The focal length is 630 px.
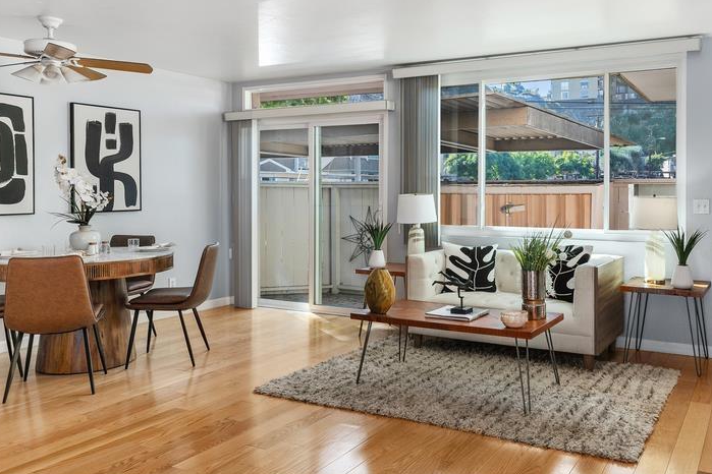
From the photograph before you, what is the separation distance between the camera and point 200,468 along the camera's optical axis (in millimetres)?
2957

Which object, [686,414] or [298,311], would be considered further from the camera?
[298,311]

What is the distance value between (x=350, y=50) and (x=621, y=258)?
2.74 metres

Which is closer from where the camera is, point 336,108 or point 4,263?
point 4,263

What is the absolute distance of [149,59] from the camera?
5883 mm

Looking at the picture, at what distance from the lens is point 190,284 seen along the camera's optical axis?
6683mm

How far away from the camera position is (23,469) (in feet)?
10.1

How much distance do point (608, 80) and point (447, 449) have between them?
10.7ft

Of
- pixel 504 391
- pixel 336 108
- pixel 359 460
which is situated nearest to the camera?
pixel 359 460

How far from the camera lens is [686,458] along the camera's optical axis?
2710mm

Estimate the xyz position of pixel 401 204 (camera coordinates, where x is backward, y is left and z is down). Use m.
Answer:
(-5.27, -0.40, -0.27)

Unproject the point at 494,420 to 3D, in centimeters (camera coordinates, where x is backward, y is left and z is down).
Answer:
(-327, -73, 97)

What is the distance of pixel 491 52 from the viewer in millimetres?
5036

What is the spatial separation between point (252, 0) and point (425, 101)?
2.08 m

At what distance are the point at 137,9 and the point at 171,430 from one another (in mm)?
2602

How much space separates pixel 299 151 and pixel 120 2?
2.76 m

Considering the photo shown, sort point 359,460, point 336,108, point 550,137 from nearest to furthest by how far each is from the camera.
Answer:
point 359,460 < point 550,137 < point 336,108

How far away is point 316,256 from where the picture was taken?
6.55 meters

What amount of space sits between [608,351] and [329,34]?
3.16 m

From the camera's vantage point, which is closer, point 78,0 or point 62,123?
point 78,0

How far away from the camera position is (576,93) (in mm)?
4934

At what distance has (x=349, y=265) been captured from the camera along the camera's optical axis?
6.39m

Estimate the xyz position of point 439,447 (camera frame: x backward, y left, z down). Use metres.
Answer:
(-3.02, -0.41, 1.01)
